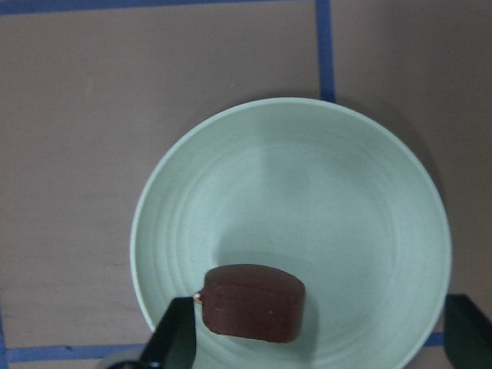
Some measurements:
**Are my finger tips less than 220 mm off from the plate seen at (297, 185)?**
Yep.

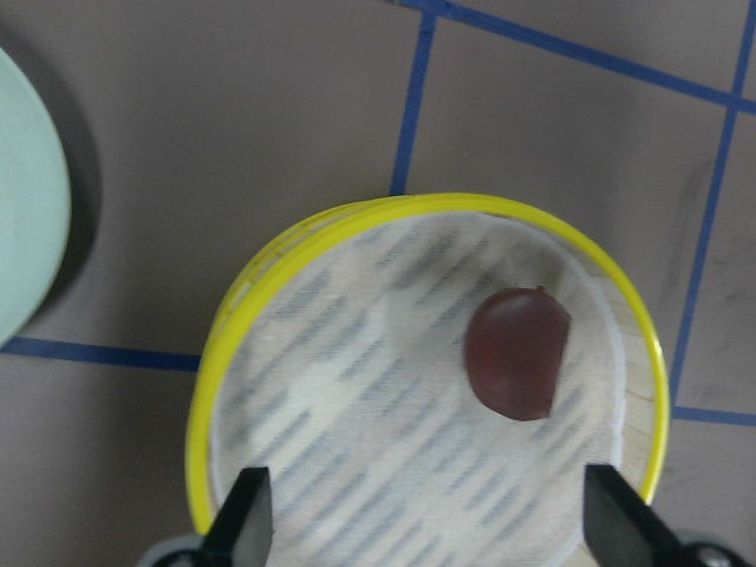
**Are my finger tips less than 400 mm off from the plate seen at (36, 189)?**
Yep.

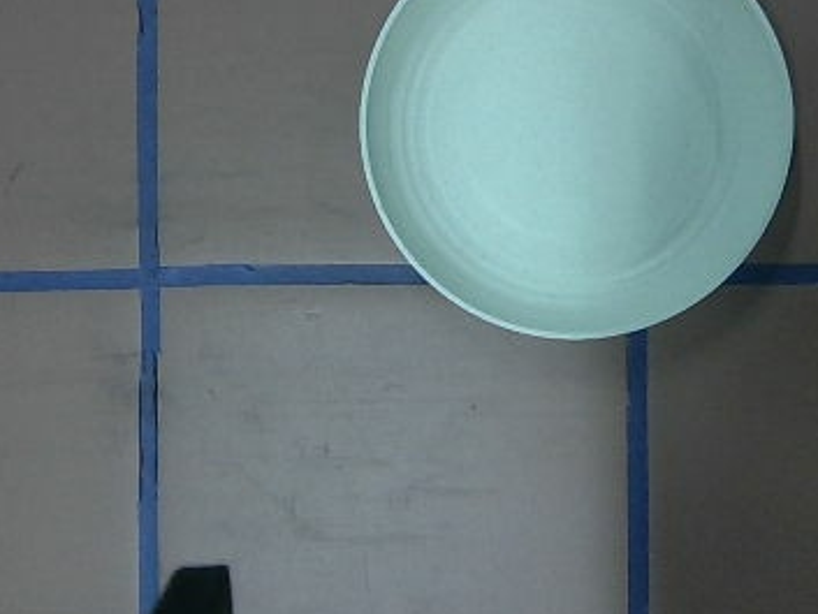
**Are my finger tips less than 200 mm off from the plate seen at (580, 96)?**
Nope.

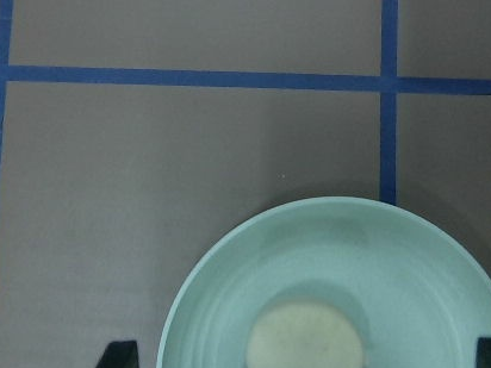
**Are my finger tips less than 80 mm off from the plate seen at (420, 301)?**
Nope.

